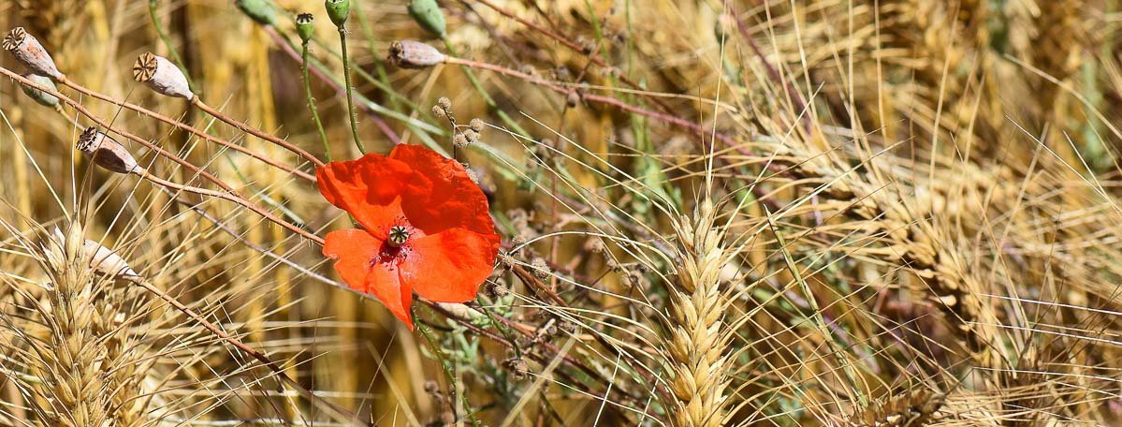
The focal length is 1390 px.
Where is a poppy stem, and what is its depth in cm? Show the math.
Location: (168, 123)
Edges: (0, 68), (314, 176)
Apparent size = sqrt((314 - 0)^2 + (176 - 68)^2) = 332 px
Real size ≈ 10.5 cm
Distance = focal length * real size / apparent size = 1390 * 10.5 / 332 = 44.0 cm
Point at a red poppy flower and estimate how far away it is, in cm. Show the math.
Location: (410, 228)
Edges: (325, 165), (484, 280)
Apparent size = sqrt((484 - 325)^2 + (280 - 165)^2) = 196 px
Real size ≈ 6.3 cm
Distance = focal length * real size / apparent size = 1390 * 6.3 / 196 = 44.7 cm
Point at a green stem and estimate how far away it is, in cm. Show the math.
Location: (349, 90)
Edges: (340, 26), (360, 152)
Apparent size = sqrt((360 - 340)^2 + (152 - 26)^2) = 128 px
Real size ≈ 4.0 cm
Distance = focal length * real size / apparent size = 1390 * 4.0 / 128 = 43.4 cm
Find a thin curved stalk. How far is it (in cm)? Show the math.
Location: (313, 102)
Edges: (303, 43), (328, 162)
Apparent size = sqrt((328 - 303)^2 + (162 - 43)^2) = 122 px
Real size ≈ 4.1 cm
Distance = focal length * real size / apparent size = 1390 * 4.1 / 122 = 46.7 cm
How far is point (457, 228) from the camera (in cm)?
45.5
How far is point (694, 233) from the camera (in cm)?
43.5
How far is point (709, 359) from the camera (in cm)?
43.3
